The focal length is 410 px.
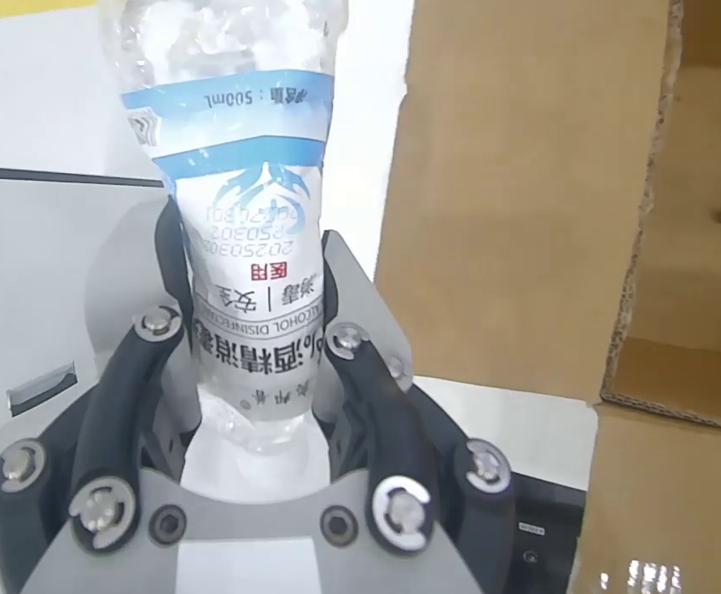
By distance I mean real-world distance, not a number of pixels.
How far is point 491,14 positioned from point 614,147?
0.280 ft

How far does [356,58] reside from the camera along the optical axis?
37.2 centimetres

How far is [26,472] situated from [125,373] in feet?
0.075

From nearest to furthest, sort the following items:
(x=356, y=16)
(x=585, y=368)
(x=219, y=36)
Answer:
(x=219, y=36) < (x=585, y=368) < (x=356, y=16)

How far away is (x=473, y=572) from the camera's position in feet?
0.227

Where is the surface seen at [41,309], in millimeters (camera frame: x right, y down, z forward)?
(-488, 28, 545)

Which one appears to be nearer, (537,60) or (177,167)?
(177,167)

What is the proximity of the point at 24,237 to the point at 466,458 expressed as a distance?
668 millimetres

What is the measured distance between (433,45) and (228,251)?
0.160 meters

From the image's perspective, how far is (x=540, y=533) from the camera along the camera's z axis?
83.3 cm

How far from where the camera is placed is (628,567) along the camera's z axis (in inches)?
9.19

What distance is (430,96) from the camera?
0.194 meters

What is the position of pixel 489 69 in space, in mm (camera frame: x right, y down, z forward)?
(61, -106, 194)

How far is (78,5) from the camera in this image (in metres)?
0.994

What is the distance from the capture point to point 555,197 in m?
0.211

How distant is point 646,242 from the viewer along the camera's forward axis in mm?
368

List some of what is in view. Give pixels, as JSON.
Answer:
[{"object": "clear plastic bottle", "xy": [231, 138]}]
